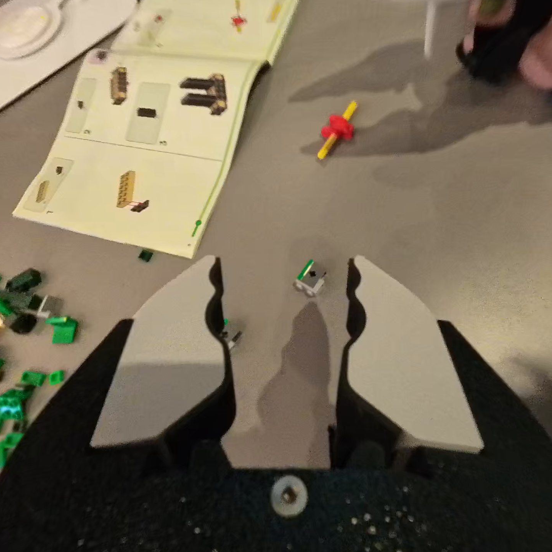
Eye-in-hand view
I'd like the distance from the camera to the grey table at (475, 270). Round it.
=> 19 centimeters.
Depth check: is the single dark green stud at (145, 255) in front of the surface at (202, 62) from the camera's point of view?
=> yes
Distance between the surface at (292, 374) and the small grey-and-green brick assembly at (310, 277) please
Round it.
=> 6 centimeters
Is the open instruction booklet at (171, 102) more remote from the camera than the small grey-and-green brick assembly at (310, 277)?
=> yes
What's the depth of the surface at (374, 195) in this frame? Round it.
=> Around 22 centimeters.
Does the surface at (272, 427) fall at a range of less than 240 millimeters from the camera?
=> yes
